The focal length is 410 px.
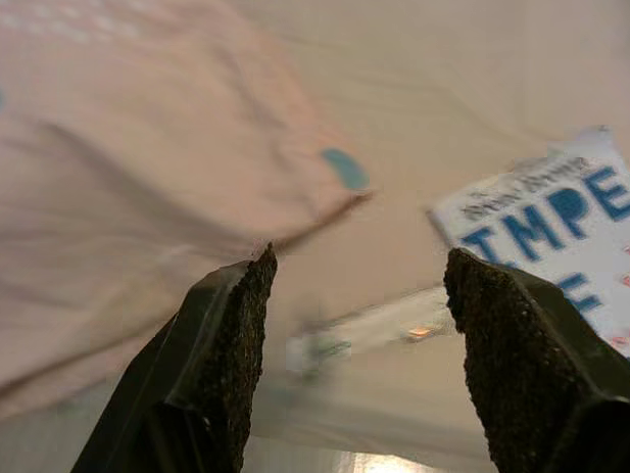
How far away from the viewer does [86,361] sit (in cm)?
25.6

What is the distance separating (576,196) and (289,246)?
0.204 meters

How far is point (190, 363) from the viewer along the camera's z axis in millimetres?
64

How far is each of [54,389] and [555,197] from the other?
0.353m

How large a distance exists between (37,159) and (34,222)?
30 mm

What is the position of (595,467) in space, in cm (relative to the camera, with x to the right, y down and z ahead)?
(4.1, 3.4, 6.1)

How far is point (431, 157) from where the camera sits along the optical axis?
31.8 cm

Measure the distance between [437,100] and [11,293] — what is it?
31.9 cm

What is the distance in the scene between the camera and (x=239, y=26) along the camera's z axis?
223 millimetres

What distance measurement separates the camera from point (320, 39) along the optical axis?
0.368 m

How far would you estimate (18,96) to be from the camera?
7.01 inches

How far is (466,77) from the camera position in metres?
0.353

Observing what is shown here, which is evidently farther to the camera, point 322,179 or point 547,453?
point 322,179

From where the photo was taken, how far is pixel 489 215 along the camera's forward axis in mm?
290

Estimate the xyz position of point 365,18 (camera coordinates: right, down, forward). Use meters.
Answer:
(0.046, -0.202, 0.381)

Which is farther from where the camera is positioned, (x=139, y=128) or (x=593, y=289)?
(x=593, y=289)
